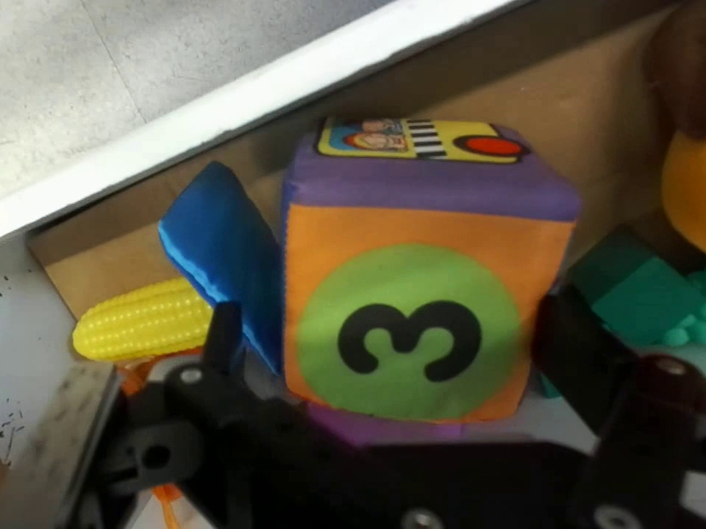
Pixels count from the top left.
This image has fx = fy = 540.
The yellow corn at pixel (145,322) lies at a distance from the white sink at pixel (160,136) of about 0.104m.
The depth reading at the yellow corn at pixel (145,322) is 0.230m.
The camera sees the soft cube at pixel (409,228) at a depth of 0.148m.
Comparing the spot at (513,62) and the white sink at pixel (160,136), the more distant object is the spot at (513,62).
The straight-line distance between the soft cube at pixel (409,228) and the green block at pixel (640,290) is 0.113m.
